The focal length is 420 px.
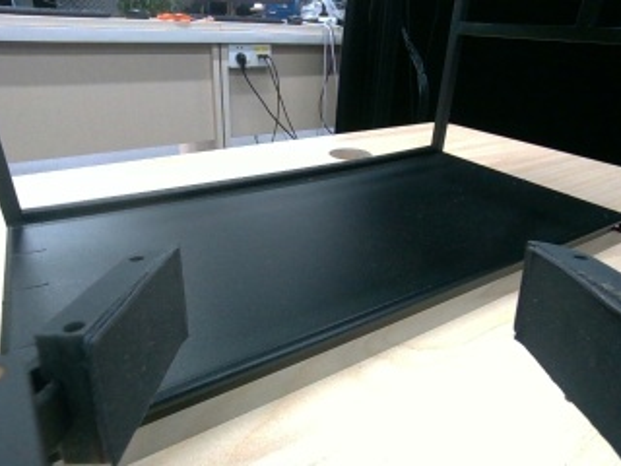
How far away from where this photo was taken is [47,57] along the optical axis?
1.092 metres

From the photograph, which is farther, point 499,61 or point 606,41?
point 499,61

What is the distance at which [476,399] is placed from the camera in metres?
0.158

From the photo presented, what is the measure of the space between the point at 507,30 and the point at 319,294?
259mm

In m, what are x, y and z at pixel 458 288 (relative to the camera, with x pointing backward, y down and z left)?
(-0.198, 0.026, -0.070)

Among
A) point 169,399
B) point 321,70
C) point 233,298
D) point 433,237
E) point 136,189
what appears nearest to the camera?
point 169,399

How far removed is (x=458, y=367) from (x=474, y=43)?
121.3 cm

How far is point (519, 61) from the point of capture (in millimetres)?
1062

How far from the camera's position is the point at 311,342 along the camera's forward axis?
0.162 metres

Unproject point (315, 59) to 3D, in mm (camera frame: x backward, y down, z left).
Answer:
(-1526, -629, -18)

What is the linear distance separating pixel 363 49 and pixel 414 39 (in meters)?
0.155

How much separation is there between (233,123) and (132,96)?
33.7 centimetres

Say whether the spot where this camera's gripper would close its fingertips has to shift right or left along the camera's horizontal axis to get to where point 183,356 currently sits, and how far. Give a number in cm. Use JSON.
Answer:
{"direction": "left", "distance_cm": 5.9}

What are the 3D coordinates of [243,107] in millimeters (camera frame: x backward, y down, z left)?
(-1443, -427, 228)

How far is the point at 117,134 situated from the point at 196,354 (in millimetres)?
1253

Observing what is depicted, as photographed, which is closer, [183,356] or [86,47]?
[183,356]

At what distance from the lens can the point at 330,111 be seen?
5.396 ft

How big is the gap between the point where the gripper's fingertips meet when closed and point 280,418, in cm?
7.0

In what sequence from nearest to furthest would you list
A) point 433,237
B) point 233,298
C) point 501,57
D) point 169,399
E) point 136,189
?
point 169,399
point 233,298
point 433,237
point 136,189
point 501,57

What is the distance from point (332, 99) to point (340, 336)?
1565 mm

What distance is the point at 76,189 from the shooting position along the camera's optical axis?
31.9 centimetres

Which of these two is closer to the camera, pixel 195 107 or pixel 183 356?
pixel 183 356

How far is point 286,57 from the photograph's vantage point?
1.465 metres

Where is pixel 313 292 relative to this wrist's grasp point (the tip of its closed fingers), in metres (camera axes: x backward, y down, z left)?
(-0.081, 0.020, 0.010)

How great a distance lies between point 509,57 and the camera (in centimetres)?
108.3

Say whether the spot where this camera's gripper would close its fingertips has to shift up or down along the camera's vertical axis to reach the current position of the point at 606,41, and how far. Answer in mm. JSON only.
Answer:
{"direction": "up", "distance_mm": 129}

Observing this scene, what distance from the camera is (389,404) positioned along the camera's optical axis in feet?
0.505
